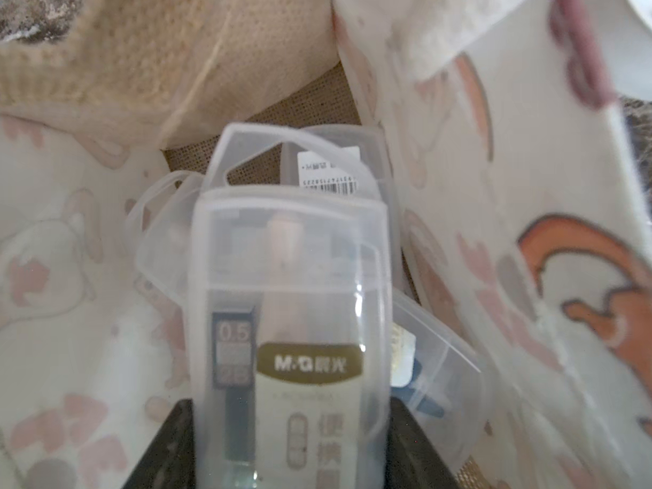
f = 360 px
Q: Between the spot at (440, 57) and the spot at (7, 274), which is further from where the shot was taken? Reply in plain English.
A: It would be the spot at (7, 274).
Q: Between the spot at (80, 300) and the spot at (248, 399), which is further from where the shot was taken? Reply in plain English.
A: It would be the spot at (80, 300).
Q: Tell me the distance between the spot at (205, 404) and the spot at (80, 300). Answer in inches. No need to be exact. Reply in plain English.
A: Straight line: 3 inches.
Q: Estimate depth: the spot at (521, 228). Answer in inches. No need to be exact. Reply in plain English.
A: Somewhere near 3 inches.
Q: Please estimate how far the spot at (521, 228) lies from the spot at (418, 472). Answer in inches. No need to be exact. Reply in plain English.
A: That's roughly 2 inches.
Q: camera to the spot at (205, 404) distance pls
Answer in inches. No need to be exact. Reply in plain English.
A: Maybe 3 inches.
